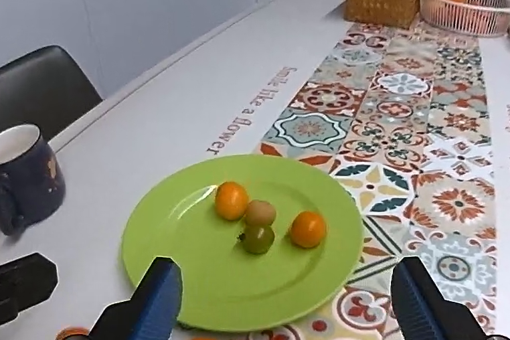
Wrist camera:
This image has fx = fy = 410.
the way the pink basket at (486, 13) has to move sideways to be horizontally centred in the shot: left.
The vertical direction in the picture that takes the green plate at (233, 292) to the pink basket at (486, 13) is up.
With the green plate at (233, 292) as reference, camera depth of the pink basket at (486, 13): farther.
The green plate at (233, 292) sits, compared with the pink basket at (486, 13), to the left in the photo.
